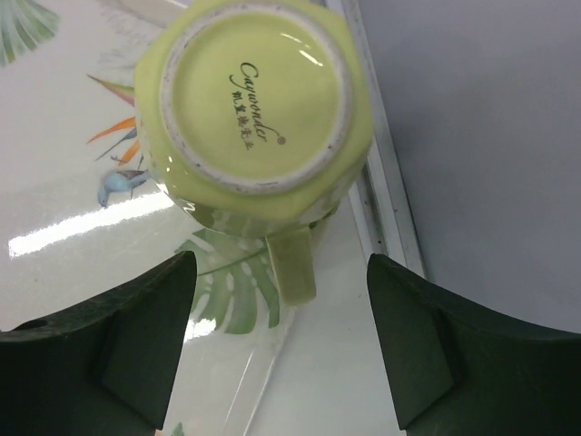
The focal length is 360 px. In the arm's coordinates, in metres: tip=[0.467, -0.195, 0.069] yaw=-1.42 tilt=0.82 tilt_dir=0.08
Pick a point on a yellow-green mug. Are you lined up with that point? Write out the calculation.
Yellow-green mug: pixel (255, 127)
Spot straight below the gripper: (281, 261)
Error right in the image ≈ -0.011 m
Error up in the image ≈ 0.043 m
Image right, in the arm's axes = (cos(yaw), sin(yaw)) = (cos(-1.42), sin(-1.42)) = (0.150, -0.989)
Image up, in the arm's axes = (-sin(yaw), cos(yaw)) = (0.989, 0.150)
Move = error right × image right + error up × image up = -0.011 × (0.150, -0.989) + 0.043 × (0.989, 0.150) = (0.041, 0.017) m
Target = tip + move = (0.467, -0.195) + (0.041, 0.017) = (0.508, -0.178) m
Distance to move = √(0.041² + 0.017²) = 0.044 m
Lined up (within 0.02 m)? 0.044 ≥ 0.02, so no
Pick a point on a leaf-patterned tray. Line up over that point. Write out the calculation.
Leaf-patterned tray: pixel (87, 222)
Spot straight below the gripper: (281, 261)
Error right in the image ≈ -0.102 m
Error up in the image ≈ 0.013 m
Image right, in the arm's axes = (cos(yaw), sin(yaw)) = (cos(-1.42), sin(-1.42)) = (0.150, -0.989)
Image up, in the arm's axes = (-sin(yaw), cos(yaw)) = (0.989, 0.150)
Move = error right × image right + error up × image up = -0.102 × (0.150, -0.989) + 0.013 × (0.989, 0.150) = (-0.002, 0.103) m
Target = tip + move = (0.467, -0.195) + (-0.002, 0.103) = (0.465, -0.092) m
Distance to move = √((-0.002)² + 0.103²) = 0.103 m
Lined up to begin with (within 0.02 m)? 0.103 ≥ 0.02, so no
